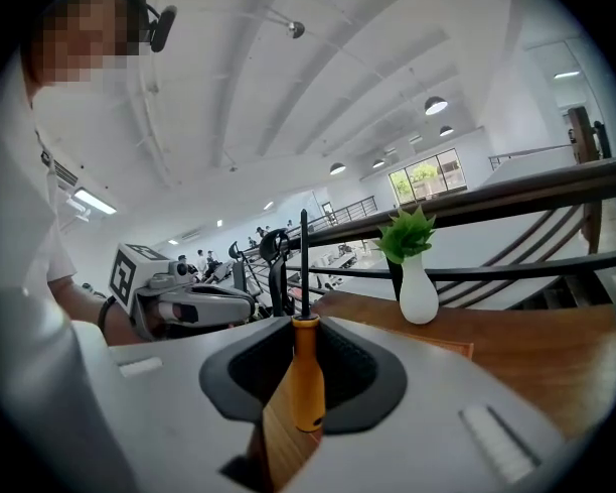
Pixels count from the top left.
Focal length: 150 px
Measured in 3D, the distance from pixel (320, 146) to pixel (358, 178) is 7.3 ft.
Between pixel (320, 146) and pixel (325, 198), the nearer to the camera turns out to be pixel (320, 146).
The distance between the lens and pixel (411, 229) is 0.9 ft.
